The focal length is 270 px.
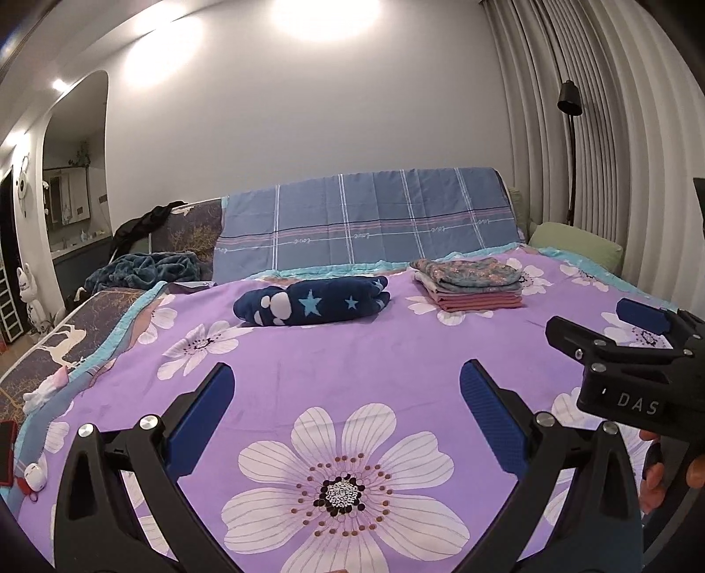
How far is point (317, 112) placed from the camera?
4.162 feet

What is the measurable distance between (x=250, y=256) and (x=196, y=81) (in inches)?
50.71

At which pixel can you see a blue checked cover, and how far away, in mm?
[361,225], 1177 mm

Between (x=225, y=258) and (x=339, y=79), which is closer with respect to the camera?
(x=225, y=258)

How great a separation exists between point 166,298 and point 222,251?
1.330 feet

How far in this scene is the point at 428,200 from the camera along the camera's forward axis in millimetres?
1246

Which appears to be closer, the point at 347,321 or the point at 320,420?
the point at 320,420

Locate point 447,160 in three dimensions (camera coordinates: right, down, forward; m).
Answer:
(0.565, -0.736, 1.385)

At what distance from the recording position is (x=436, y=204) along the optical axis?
1243 mm

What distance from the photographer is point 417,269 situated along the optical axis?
29.18 inches

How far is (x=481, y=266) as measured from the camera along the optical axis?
623mm

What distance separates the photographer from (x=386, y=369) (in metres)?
0.405

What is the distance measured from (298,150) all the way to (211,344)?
1151 millimetres

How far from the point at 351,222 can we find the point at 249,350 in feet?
2.693

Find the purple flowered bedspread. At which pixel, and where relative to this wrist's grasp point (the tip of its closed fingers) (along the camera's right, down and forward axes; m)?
(353, 366), offset (0.006, 0.093, 0.293)

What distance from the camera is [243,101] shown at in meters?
1.215

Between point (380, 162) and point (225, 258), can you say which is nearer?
point (225, 258)

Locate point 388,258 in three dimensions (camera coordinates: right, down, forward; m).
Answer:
(0.163, -0.121, 1.137)

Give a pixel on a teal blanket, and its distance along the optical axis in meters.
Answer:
(146, 269), 0.941 meters

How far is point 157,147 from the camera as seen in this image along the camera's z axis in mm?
1227
